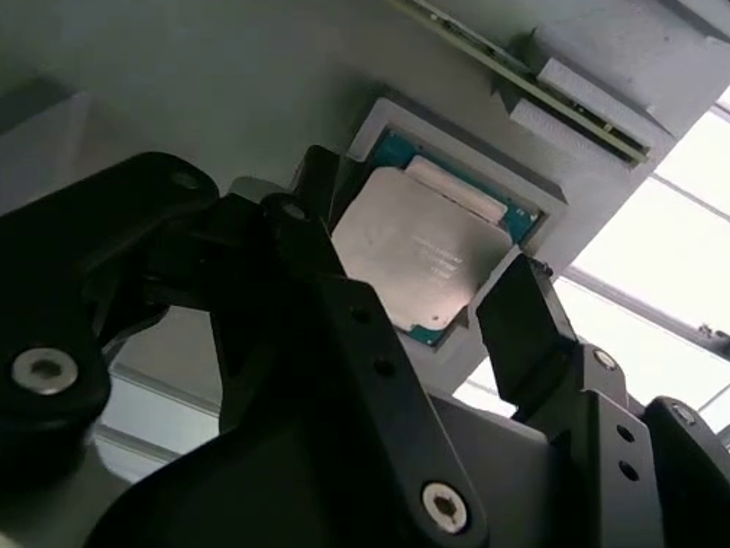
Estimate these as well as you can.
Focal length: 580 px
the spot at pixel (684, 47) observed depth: 13.3 centimeters
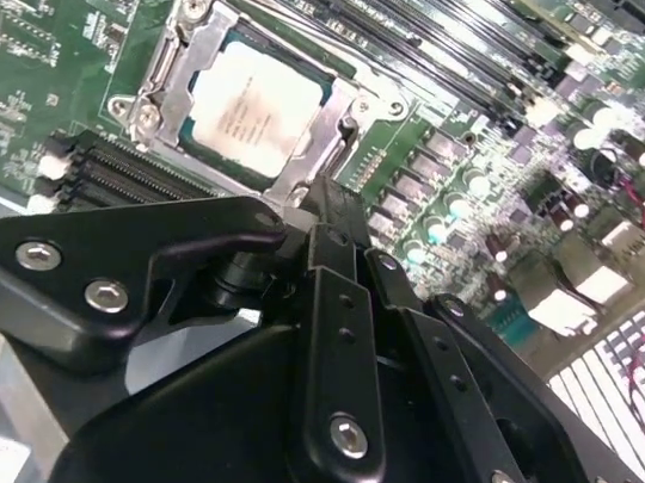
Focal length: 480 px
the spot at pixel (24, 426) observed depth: 6.8 centimeters
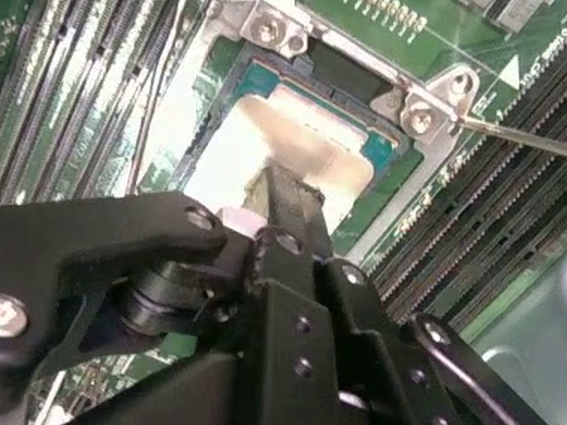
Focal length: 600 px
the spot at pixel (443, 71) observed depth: 15.9 centimeters
